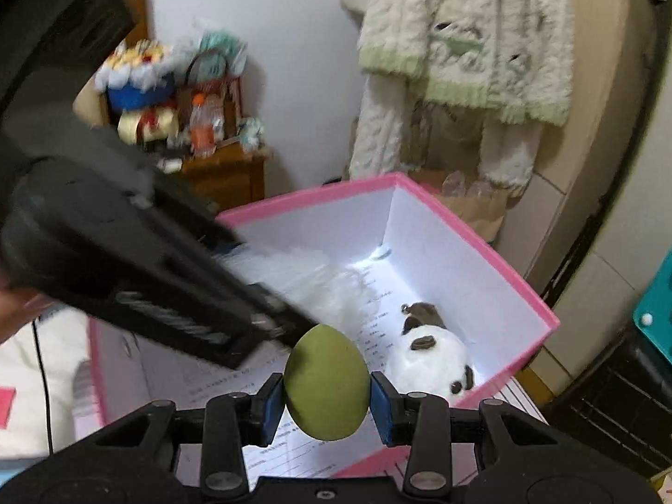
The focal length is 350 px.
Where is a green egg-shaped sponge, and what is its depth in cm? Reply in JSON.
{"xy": [326, 374], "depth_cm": 12.6}
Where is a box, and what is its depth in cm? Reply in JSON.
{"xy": [431, 257], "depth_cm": 31.3}
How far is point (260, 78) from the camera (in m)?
1.025
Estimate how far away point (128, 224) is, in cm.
8.2
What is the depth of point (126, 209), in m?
0.088
